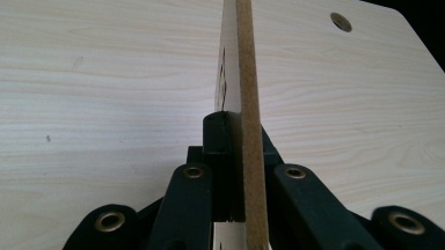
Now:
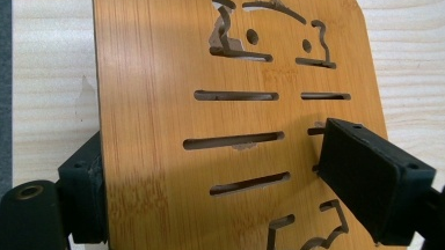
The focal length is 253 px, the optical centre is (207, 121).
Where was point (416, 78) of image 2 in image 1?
[188, 127]
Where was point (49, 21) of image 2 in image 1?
out of view
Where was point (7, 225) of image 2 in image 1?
on the gripper
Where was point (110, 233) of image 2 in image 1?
on the gripper
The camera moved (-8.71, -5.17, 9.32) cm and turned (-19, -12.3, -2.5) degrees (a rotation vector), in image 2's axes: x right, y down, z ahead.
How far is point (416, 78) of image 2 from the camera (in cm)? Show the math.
Same point in image 1: (188, 127)
Lens distortion: small
With the camera's turn undone = (188, 127) rotated by (19, 12.3, 2.5) degrees = (245, 40)
Shift in x = 245 − 416 = -171 px
Pixels from centre = 245 − 207 = 38 px
Depth = (focal length × move right − pixels from centre × move ahead) ÷ shift = (253 × (-8.71) − 38 × 9.32) ÷ (-171) = (-2203.63 − 354.16) ÷ (-171) = -2557.79 ÷ (-171) = 15.0 cm
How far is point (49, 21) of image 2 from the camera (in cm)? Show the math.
Same point in image 1: out of view, so can't triangulate
Depth by eye ≈ 11.7 cm
